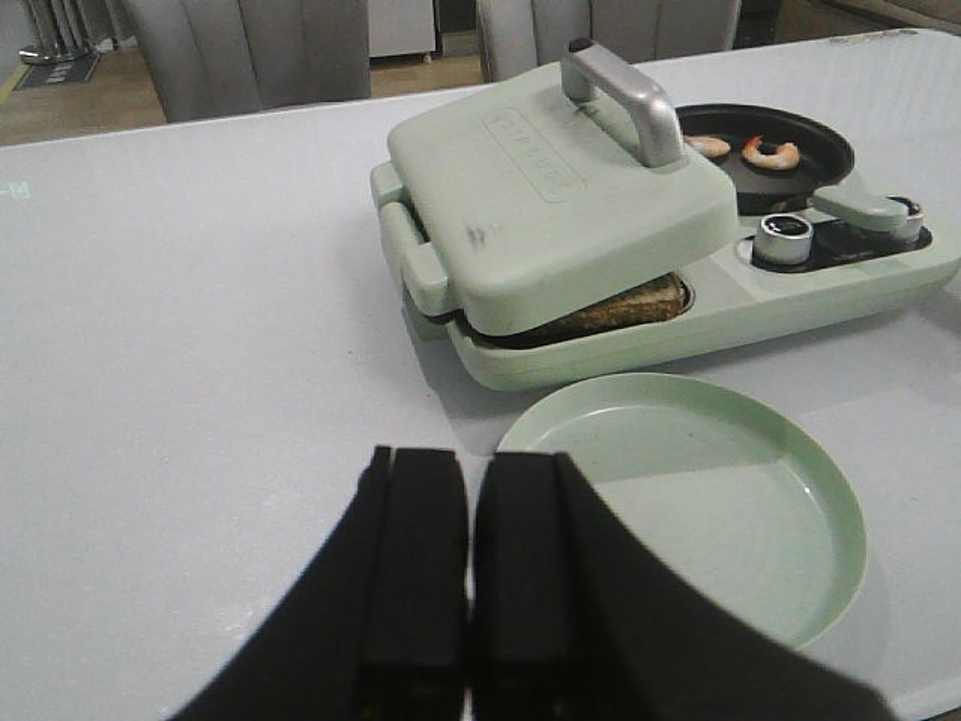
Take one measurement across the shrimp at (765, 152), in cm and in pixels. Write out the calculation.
True size ~ 4.5 cm
Edges: (743, 147), (800, 161)
Size in the image = sqrt((800 - 743)**2 + (161 - 147)**2) = 59 px
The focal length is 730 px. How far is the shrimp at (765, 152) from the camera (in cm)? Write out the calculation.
Depth = focal length * true size / size in the image = 730 * 4.5 / 59 = 55.7 cm
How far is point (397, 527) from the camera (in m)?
0.093
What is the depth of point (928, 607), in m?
0.344
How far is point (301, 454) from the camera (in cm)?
43.6
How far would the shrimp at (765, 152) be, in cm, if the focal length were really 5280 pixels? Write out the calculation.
Depth = focal length * true size / size in the image = 5280 * 4.5 / 59 = 402.7 cm
